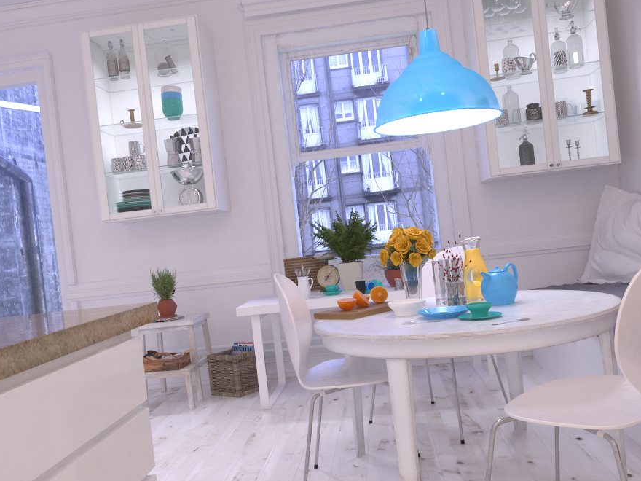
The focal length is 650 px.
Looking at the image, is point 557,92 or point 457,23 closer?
point 557,92

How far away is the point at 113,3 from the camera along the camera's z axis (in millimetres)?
4785

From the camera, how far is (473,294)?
2.65 metres

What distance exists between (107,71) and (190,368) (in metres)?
2.08

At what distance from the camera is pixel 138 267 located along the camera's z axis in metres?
4.80

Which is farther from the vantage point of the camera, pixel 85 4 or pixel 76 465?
pixel 85 4

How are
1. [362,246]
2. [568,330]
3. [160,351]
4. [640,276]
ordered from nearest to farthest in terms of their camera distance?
[640,276]
[568,330]
[362,246]
[160,351]

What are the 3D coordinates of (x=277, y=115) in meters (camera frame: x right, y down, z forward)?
(-0.32, -0.91, 4.73)

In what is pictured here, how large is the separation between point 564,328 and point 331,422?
1679 millimetres

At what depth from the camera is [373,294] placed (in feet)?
9.18

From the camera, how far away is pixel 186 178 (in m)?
4.36

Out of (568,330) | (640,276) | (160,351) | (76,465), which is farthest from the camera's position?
(160,351)

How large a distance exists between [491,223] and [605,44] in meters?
1.34

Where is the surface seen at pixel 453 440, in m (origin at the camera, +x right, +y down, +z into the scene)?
(0.59, 0.89, 2.87)

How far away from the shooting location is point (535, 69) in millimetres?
4147

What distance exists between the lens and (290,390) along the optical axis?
166 inches

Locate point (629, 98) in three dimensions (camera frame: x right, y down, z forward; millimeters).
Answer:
(1988, -911, 4182)

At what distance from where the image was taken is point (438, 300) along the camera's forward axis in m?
2.69

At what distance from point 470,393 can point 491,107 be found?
68.2 inches

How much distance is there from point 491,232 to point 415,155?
3.49 meters

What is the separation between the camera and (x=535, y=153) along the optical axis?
4148 mm

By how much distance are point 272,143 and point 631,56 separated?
7.98 feet

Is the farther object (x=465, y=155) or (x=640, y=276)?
(x=465, y=155)
